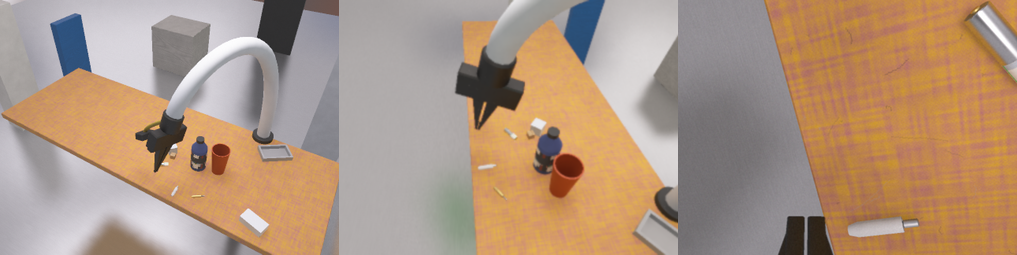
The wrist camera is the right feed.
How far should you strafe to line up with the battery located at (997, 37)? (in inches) Right 4 inches.
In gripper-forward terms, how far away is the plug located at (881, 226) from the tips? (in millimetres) 61 millimetres.
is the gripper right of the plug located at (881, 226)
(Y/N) N.
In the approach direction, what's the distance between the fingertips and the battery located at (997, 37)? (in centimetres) 6 centimetres.
